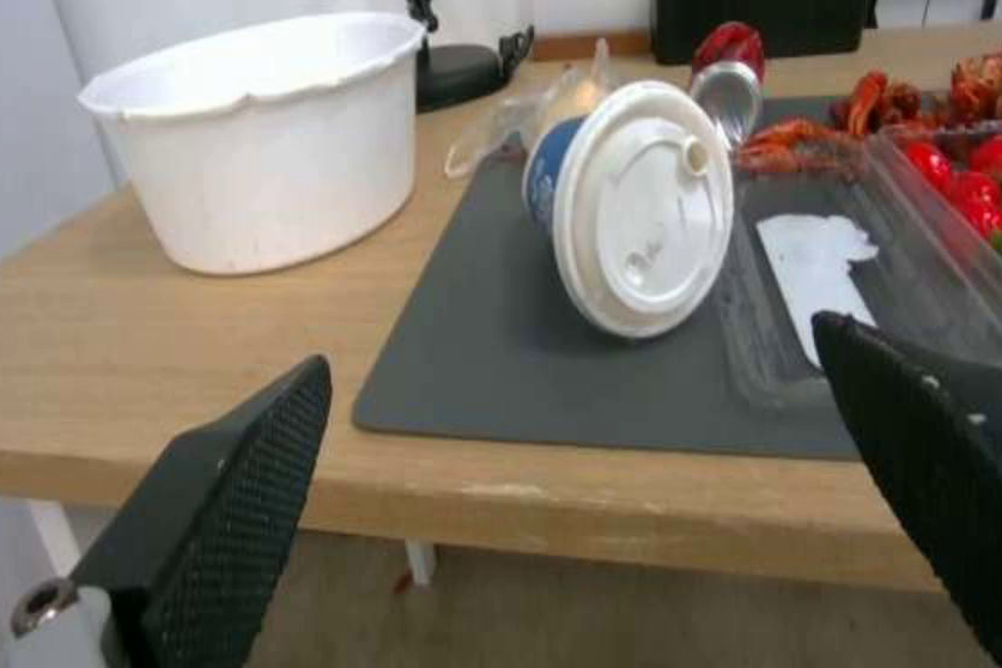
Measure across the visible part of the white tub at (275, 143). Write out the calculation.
Physical size ≈ 18.5 cm
Edge pixels: (132, 179), (414, 110)
Apparent size = √((414 − 132)² + (179 − 110)²) = 290 px
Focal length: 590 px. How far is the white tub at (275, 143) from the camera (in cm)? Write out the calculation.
Distance = focal length × physical size ÷ apparent size = 590 × 18.5 ÷ 290 = 37.6 cm
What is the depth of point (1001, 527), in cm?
7.3
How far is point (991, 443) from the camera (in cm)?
7.5
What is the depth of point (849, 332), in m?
0.105
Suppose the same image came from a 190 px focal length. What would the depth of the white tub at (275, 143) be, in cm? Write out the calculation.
Distance = focal length × physical size ÷ apparent size = 190 × 18.5 ÷ 290 = 12.1 cm
